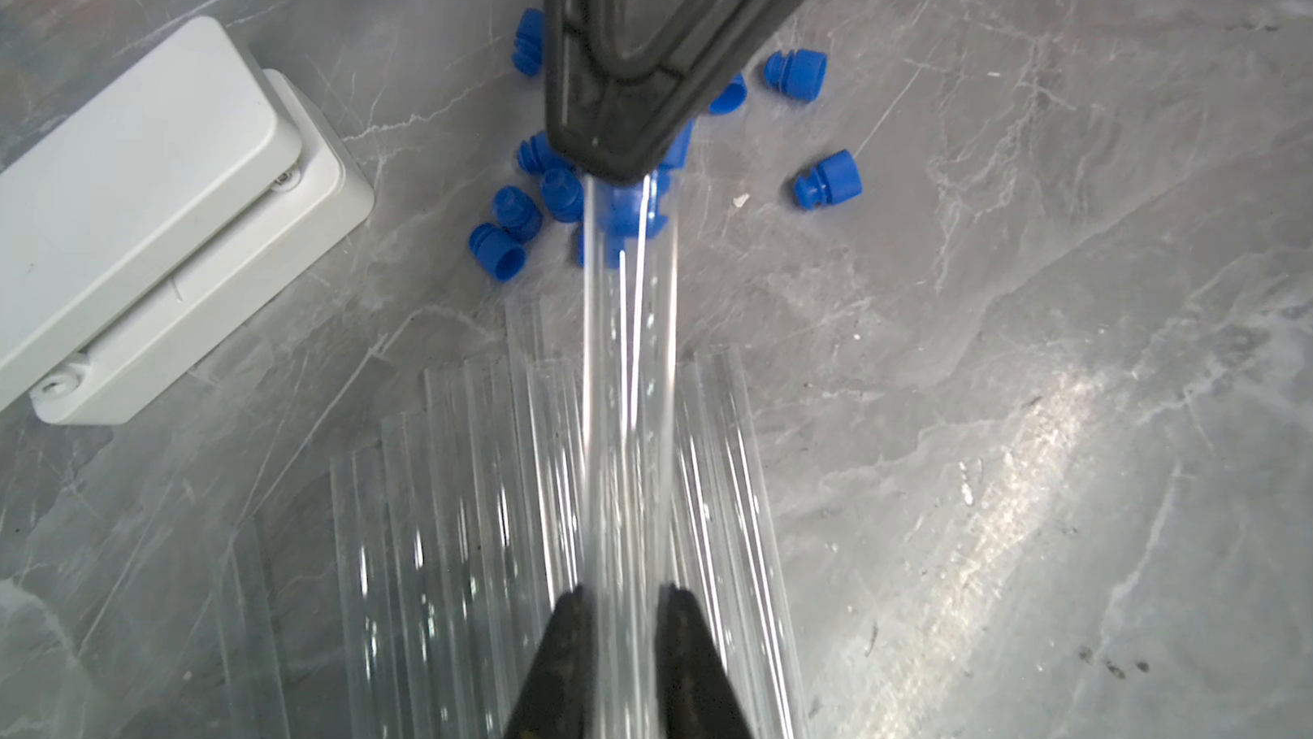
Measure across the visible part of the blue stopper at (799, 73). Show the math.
Real span ≈ 2.3 cm
Opposite edges: (764, 65), (823, 79)
Span in pixels = √((823 − 764)² + (79 − 65)²) = 61 px
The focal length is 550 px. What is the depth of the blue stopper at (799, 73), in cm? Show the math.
Distance from the camera = focal length × real span ÷ span in pixels = 550 × 2.3 ÷ 61 = 20.7 cm
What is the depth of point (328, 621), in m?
0.191
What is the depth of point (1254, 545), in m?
0.155
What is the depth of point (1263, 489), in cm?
15.8
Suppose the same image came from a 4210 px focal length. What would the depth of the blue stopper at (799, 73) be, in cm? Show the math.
Distance from the camera = focal length × real span ÷ span in pixels = 4210 × 2.3 ÷ 61 = 158.7 cm
